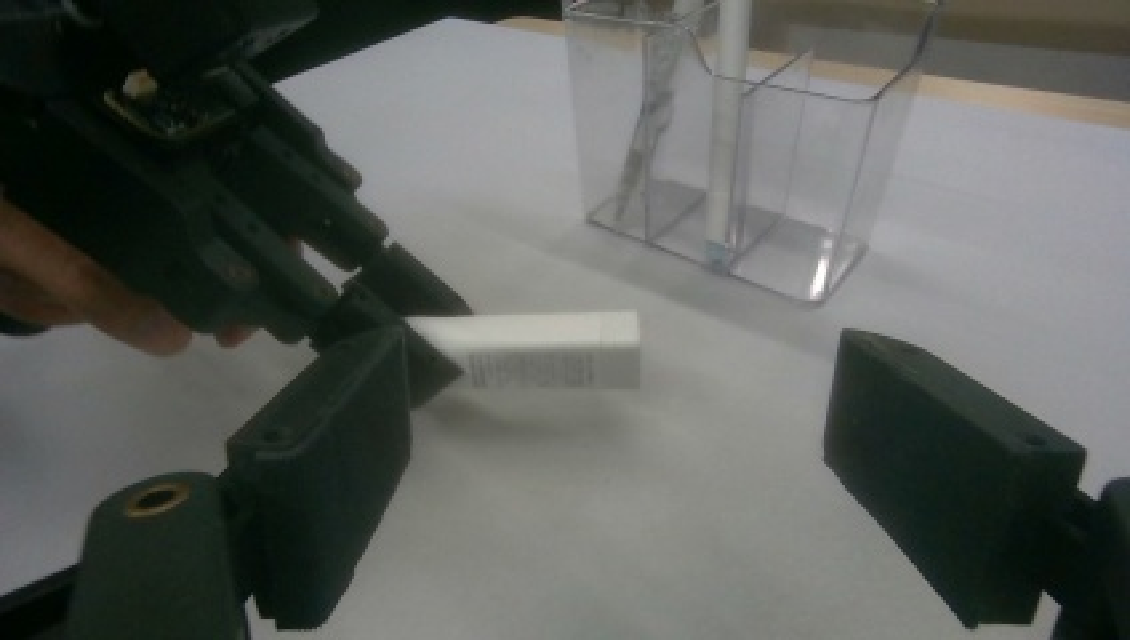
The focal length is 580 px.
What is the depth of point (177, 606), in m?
0.046
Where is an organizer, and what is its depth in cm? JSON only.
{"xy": [774, 241], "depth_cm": 23.2}
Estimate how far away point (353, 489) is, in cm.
7.4
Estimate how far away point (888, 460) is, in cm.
8.3
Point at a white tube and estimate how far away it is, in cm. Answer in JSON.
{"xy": [558, 350], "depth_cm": 17.8}
